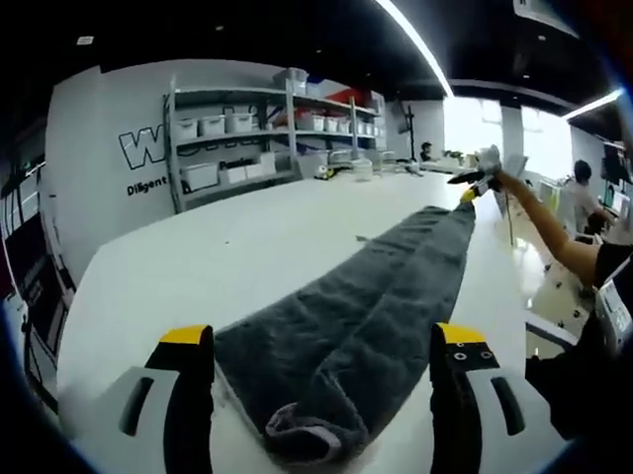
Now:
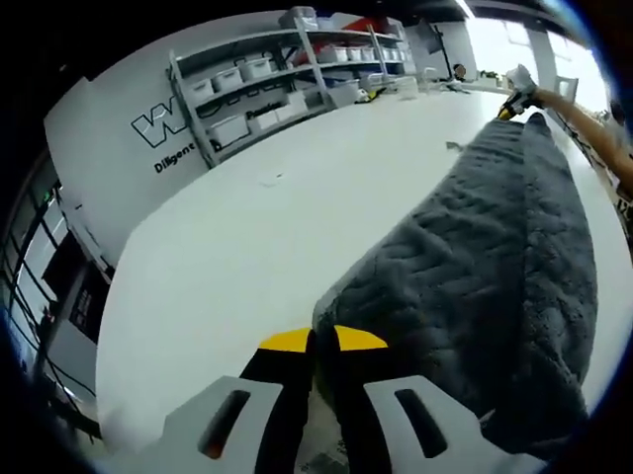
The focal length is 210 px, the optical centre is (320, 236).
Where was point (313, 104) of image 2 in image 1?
[281, 167]
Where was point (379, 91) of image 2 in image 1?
[337, 169]
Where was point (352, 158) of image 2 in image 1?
[281, 240]
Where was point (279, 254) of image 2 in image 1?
[212, 301]
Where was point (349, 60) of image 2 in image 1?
[324, 130]
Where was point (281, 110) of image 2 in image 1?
[251, 167]
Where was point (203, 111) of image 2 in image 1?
[183, 149]
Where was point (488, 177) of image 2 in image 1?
[371, 267]
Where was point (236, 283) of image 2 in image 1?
[183, 313]
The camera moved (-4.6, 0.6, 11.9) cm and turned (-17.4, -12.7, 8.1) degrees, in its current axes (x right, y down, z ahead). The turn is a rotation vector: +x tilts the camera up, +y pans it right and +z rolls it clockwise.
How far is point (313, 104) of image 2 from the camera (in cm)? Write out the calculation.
In image 1: (281, 167)
Lens distortion: too large to triangulate
Depth ≈ 241.3 cm
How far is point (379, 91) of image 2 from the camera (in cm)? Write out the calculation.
In image 1: (337, 169)
Lens distortion: too large to triangulate
Depth ≈ 98.8 cm
